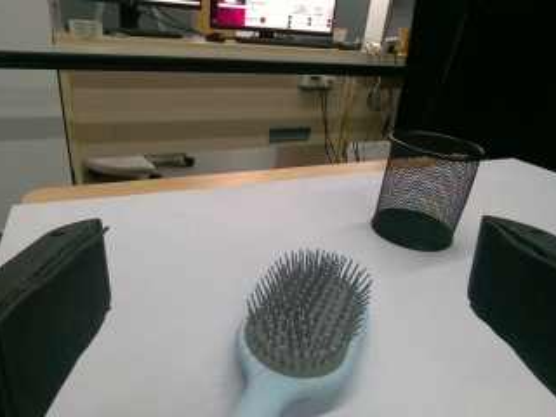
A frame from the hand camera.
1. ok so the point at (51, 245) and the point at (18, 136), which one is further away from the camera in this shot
The point at (18, 136) is farther.
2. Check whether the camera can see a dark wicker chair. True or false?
False.
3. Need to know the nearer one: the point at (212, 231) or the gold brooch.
I don't see any gold brooch in this image.
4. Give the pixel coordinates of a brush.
(304, 330)
